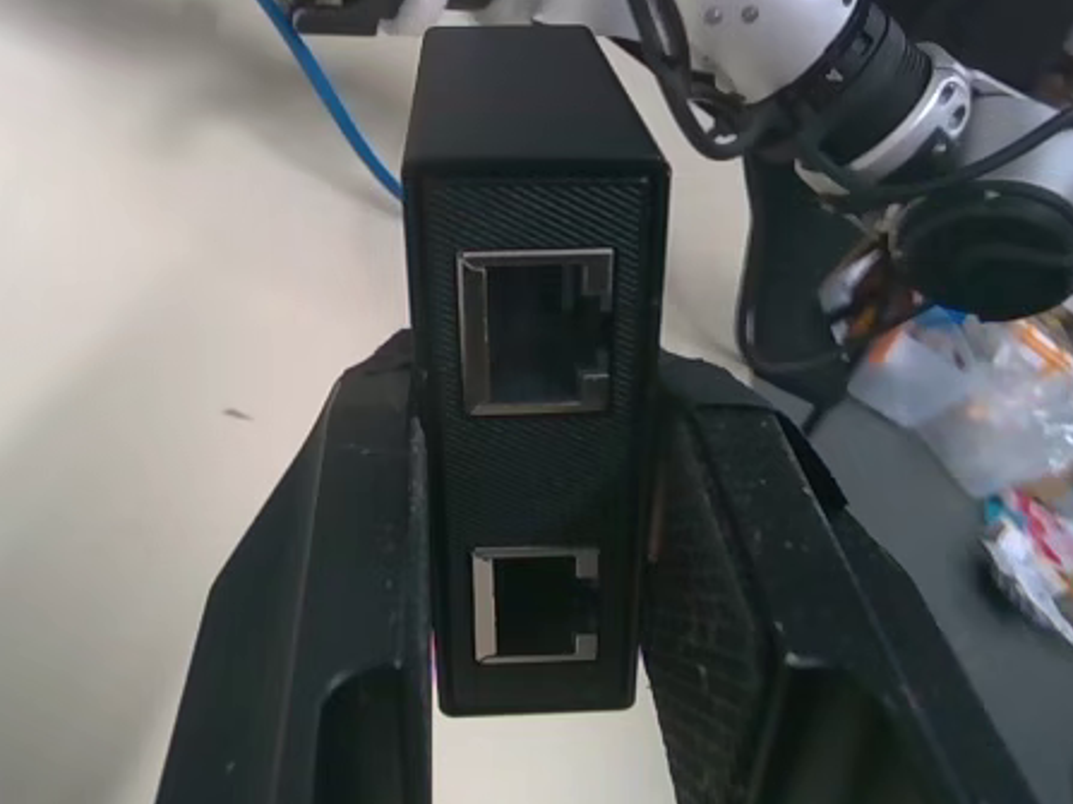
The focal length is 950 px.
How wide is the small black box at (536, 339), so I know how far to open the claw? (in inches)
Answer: About 0.8 in.
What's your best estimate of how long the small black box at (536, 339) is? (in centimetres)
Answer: About 7.4 cm.
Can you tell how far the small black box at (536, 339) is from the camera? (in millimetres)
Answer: About 79 mm.
